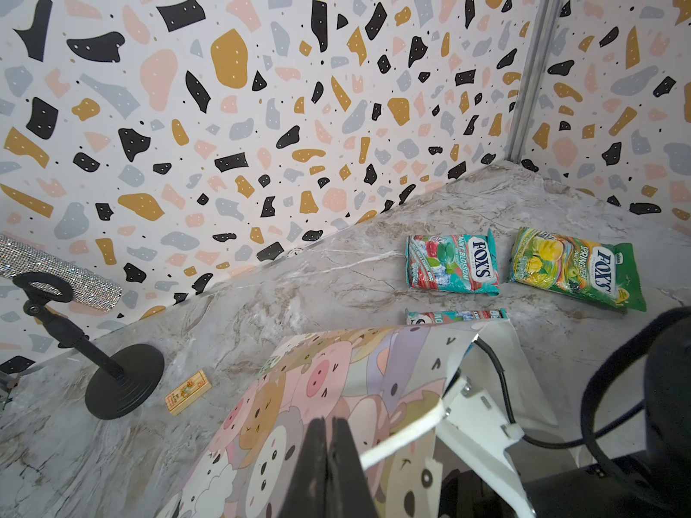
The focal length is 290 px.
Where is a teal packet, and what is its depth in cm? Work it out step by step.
Pixel: (451, 263)
Edge pixels: (406, 269), (496, 261)
Size in pixels = sqrt((496 - 406)^2 + (269 - 261)^2) = 90 px
Real size: about 14.5 cm
Distance = focal length * real size / size in pixels = 290 * 14.5 / 90 = 46.7 cm
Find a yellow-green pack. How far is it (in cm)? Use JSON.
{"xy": [590, 270], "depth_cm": 43.8}
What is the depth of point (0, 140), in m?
0.364
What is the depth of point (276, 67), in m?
0.450
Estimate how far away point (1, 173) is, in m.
0.381
